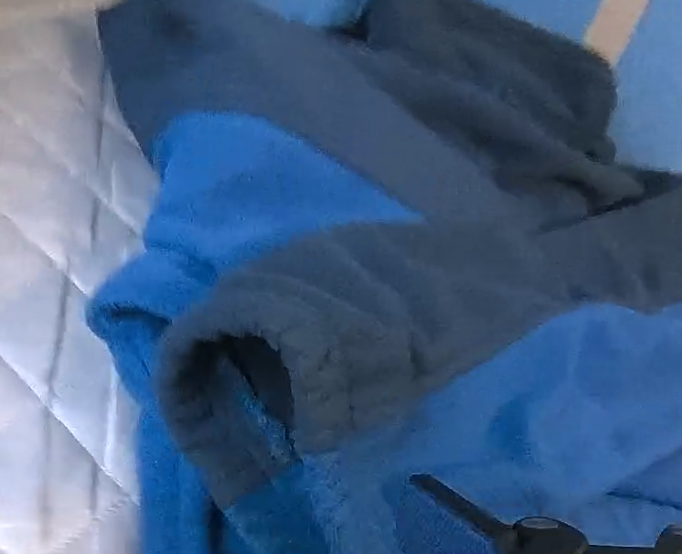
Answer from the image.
The difference in camera distance, pixel (334, 70) minus the two-tone fleece garment seen at (370, 229), is 5 centimeters.
Pixel (334, 70) and the two-tone fleece garment seen at (370, 229) sit about 10 centimeters from each other.
Measured from the camera, pixel (62, 161) is 26 centimeters away.
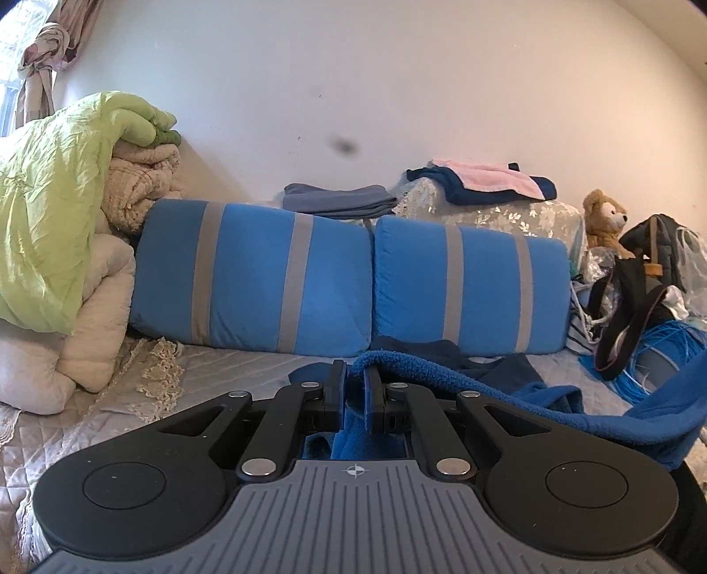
The striped blue cushions seen at (336, 274) and pixel (610, 256) sit about 77 centimeters from each other.
Measured from the camera, the striped blue cushions seen at (336, 274) is 69 centimeters away.
